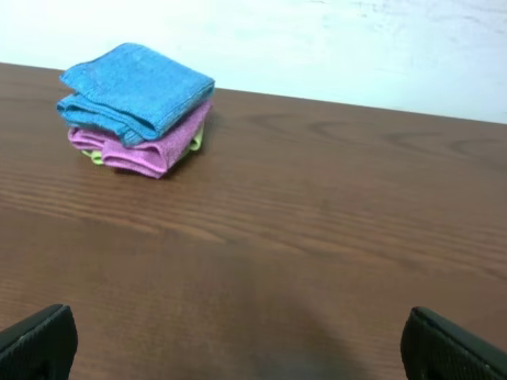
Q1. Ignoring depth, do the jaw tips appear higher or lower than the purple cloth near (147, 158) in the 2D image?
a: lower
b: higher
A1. a

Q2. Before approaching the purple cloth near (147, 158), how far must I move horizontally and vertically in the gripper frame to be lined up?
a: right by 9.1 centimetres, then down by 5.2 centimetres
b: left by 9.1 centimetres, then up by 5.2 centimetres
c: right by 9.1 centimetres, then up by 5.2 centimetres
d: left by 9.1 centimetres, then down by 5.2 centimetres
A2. d

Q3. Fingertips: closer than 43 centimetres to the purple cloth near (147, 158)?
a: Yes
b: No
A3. a

